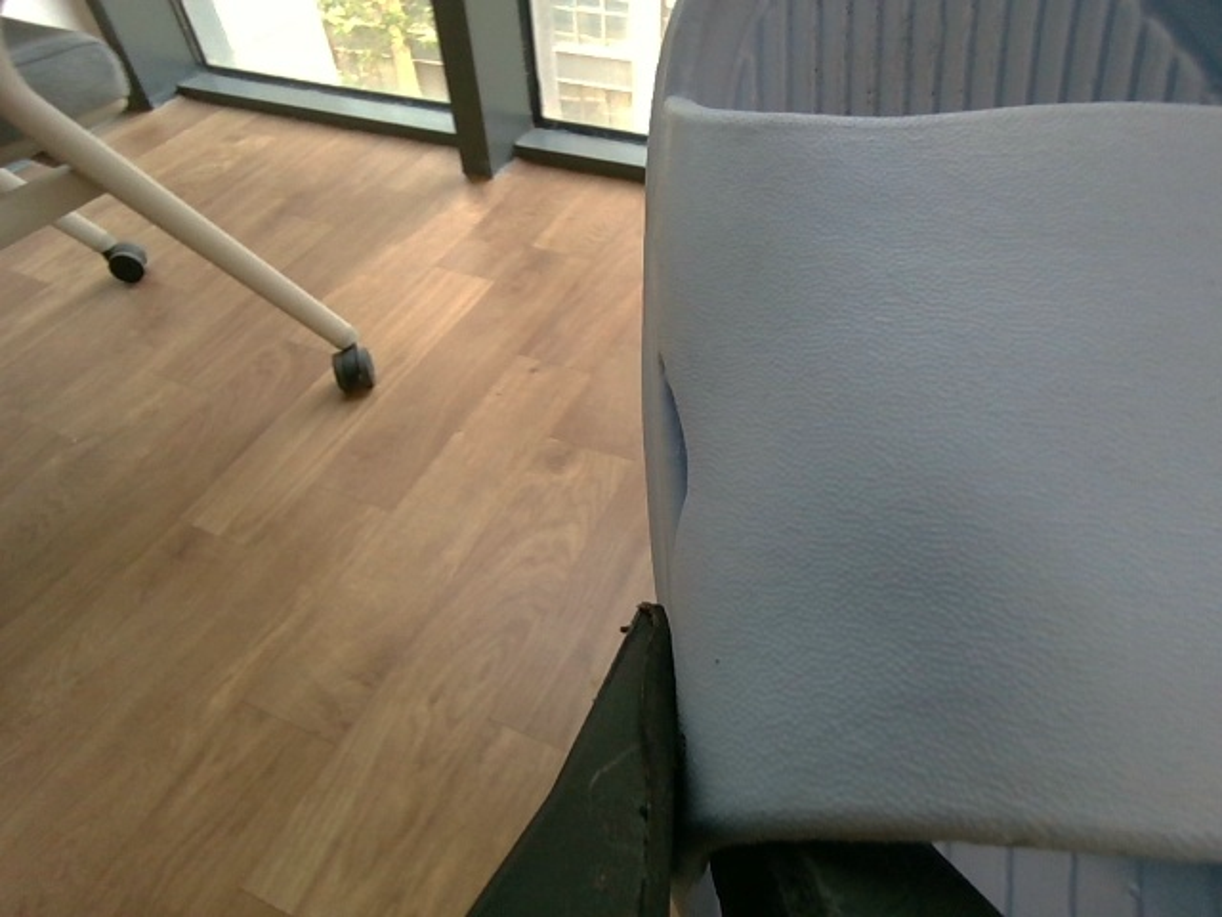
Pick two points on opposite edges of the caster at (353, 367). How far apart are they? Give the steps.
Real size ≈ 5.9 cm
Endpoints: (348, 348), (361, 394)
Apparent size = sqrt((361 - 348)^2 + (394 - 348)^2) = 48 px
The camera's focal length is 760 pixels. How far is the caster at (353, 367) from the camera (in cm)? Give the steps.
Depth = focal length * real size / apparent size = 760 * 5.9 / 48 = 93.4 cm
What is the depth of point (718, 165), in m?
0.086
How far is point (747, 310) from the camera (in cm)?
7.8
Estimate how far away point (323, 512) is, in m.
0.814
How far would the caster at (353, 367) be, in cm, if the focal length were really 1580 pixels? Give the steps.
Depth = focal length * real size / apparent size = 1580 * 5.9 / 48 = 194.2 cm
